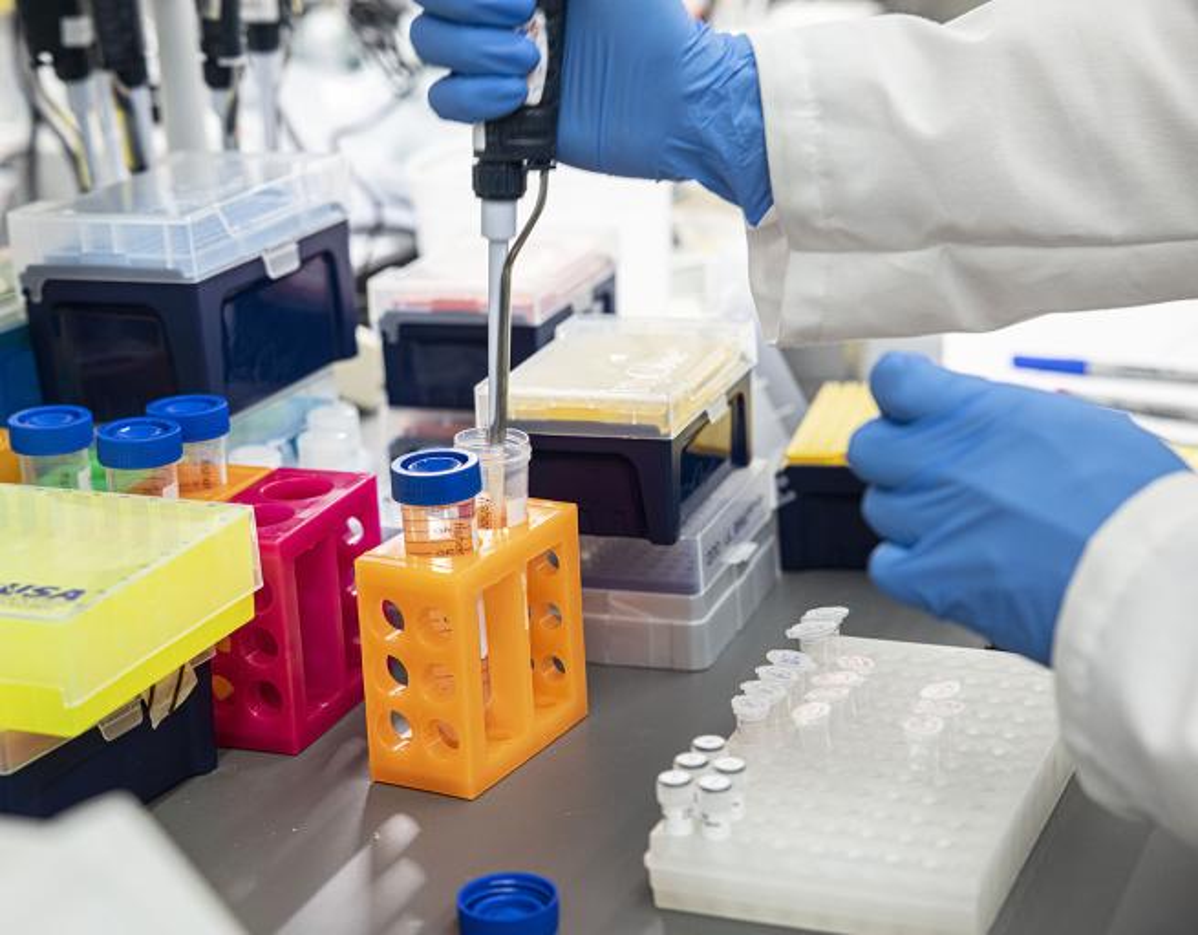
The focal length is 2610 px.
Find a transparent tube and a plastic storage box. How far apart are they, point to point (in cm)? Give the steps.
Transparent tube: at (500, 476), depth ≈ 96.2 cm
Plastic storage box: at (189, 282), depth ≈ 104.2 cm
Difference in the image plane ≈ 14.9 cm
Depth difference = 104.2 − 96.2 = 8.0 cm
Straight-line distance = √(difference in the image plane² + depth difference²) = √(14.9² + 8.0²) = 16.9 cm
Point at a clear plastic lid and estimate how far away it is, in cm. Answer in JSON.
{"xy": [185, 214], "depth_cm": 105.8}
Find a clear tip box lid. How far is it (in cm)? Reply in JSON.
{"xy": [630, 376], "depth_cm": 104.0}
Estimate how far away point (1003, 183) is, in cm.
98.2
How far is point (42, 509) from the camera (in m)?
0.940
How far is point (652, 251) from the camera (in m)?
1.344
